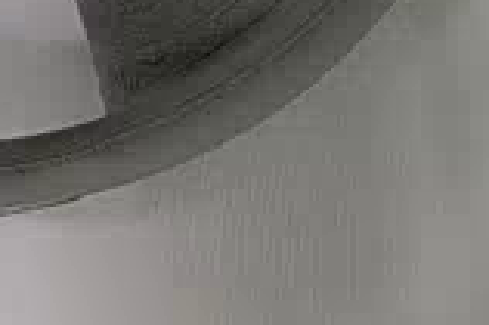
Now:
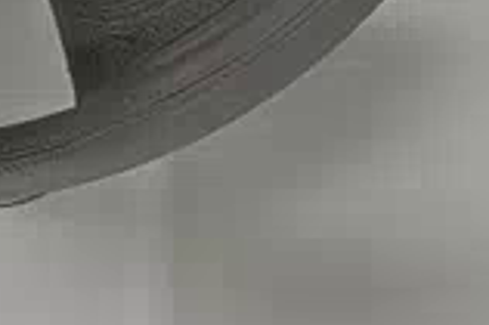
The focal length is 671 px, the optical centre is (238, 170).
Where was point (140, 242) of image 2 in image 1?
[397, 152]
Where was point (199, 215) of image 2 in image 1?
[471, 99]
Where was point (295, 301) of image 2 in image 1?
out of view
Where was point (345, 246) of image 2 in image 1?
out of view
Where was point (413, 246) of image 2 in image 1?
out of view
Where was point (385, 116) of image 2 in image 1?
out of view
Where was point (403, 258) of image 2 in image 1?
out of view
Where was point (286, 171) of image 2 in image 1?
out of view
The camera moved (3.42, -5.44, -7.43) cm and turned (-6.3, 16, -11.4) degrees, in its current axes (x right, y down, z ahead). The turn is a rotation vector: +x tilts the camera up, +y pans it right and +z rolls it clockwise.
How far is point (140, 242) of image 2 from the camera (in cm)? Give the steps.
Match in image 1: (397, 152)
Lens distortion: small
Corrected for the turn = (397, 152) rotated by (6.3, -16, 11.4) degrees = (216, 92)
Parallax in y = 92 - 242 = -150 px
Pixels from centre = 92 - 170 = -78 px
Depth = (focal length × move down - pixels from centre × move ahead) / parallax = (671 × (-5.44) - (-78) × (-7.43)) / (-150) = (-3650.24 - 579.54) / (-150) = -4229.78 / (-150) = 28.2 cm
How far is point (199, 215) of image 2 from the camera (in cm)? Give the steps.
Match in image 1: (471, 99)
Lens distortion: small
Corrected for the turn = (471, 99) rotated by (6.3, -16, 11.4) degrees = (294, 57)
Parallax in y = 57 - 215 = -158 px
Pixels from centre = 57 - 170 = -113 px
Depth = (focal length × move down - pixels from centre × move ahead) / parallax = (671 × (-5.44) - (-113) × (-7.43)) / (-158) = (-3650.24 - 839.59) / (-158) = -4489.83 / (-158) = 28.4 cm
